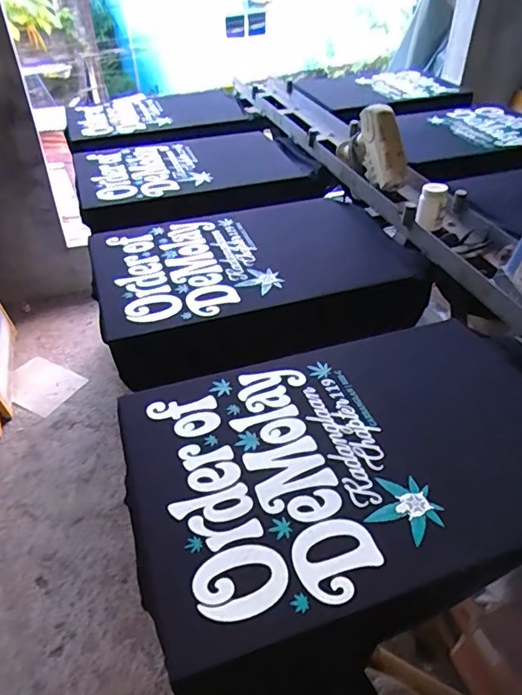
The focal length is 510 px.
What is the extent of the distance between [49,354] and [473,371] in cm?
188.2

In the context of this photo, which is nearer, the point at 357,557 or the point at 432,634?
the point at 357,557

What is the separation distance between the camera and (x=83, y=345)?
2272 mm

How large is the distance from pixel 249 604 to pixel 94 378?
174.3 cm

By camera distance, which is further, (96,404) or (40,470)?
(96,404)

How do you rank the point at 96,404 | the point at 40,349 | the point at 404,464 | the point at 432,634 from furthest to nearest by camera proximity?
the point at 40,349 > the point at 96,404 > the point at 432,634 > the point at 404,464

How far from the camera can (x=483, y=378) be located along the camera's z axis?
2.580 feet

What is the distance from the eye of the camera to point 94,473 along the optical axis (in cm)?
176.1

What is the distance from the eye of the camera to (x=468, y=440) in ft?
2.319

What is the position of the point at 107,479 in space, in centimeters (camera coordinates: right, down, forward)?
(-52.3, 45.0, 175.6)

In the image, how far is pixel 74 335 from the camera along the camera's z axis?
2.332 m

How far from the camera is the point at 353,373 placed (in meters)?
0.840

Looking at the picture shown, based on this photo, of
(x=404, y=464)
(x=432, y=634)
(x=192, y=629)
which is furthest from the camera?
(x=432, y=634)

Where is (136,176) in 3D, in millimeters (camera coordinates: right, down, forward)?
(-375, -517, 1554)

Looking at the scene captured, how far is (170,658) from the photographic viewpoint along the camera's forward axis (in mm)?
514

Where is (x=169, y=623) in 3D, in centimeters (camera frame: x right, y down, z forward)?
(-9.7, 29.2, 54.5)

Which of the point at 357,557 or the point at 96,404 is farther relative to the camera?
the point at 96,404

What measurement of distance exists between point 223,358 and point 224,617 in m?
0.587

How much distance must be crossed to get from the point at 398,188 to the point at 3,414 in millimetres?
1579

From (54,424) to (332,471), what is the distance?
5.044ft

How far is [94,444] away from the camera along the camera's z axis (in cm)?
186.4

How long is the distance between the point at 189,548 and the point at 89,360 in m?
1.776

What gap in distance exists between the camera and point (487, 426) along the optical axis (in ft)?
2.357
